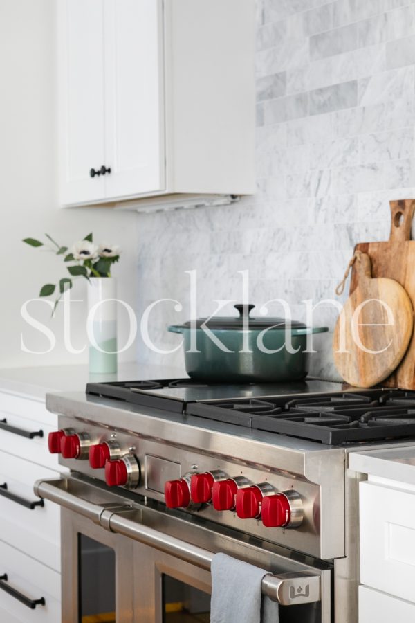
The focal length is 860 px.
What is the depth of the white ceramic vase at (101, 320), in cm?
309.2
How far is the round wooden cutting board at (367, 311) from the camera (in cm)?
220.9
